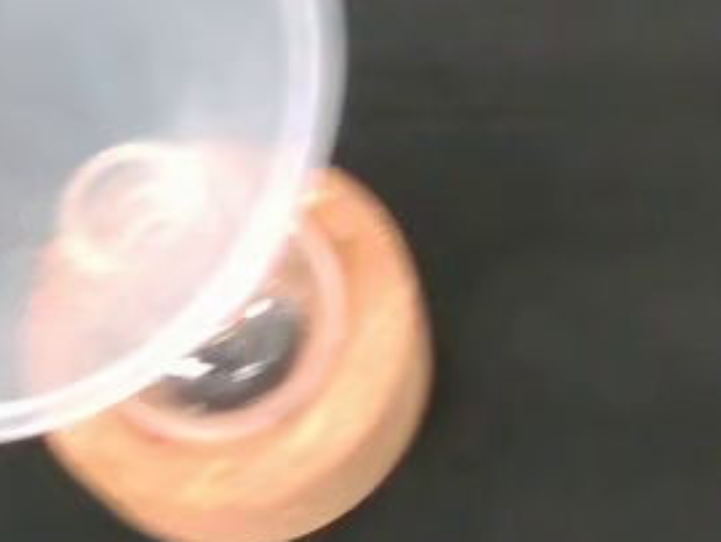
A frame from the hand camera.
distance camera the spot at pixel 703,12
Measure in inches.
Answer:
15 inches.
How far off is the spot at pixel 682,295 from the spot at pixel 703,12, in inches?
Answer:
3 inches.
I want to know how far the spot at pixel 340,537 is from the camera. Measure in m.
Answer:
0.34 meters.
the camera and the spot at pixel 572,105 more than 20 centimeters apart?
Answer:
Yep.
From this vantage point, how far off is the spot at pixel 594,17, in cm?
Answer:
38 centimeters.
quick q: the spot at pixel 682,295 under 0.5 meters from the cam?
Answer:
Yep.
